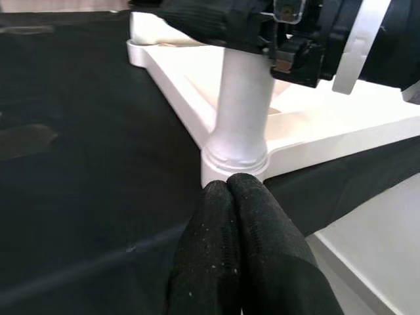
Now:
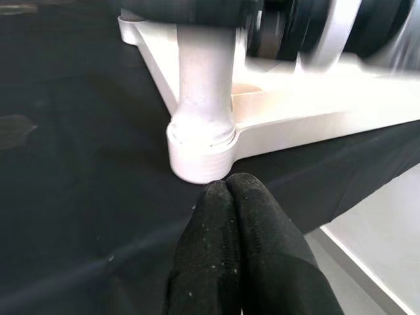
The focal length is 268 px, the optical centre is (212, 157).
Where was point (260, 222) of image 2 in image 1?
on the gripper
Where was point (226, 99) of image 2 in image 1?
moved
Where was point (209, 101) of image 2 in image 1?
moved
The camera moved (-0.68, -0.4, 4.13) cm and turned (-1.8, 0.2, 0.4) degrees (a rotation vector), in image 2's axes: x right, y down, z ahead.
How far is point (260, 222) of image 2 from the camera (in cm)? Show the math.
In image 1: it moves with the camera, so can't triangulate
Depth by eye ≈ 6.5 cm
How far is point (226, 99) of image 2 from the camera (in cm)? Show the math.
In image 1: it moved, so can't triangulate
Depth by eye ≈ 18.6 cm
